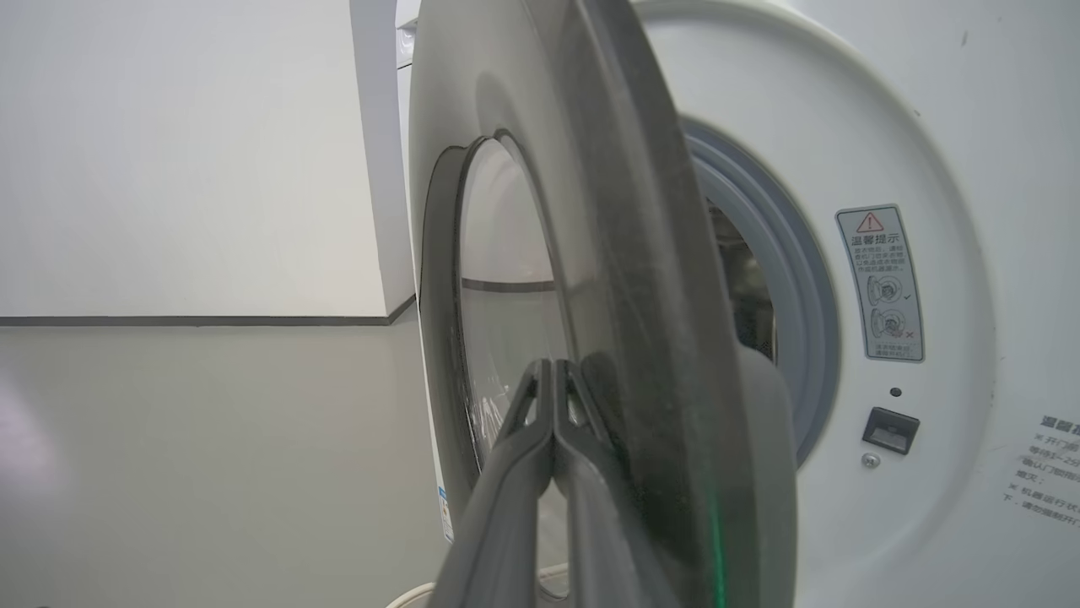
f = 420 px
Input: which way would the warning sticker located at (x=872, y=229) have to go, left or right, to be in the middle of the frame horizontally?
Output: Left
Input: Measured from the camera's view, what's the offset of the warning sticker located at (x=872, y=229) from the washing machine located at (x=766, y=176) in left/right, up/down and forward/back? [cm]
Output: 3.6cm to the right, 3.2cm down and 2.6cm back
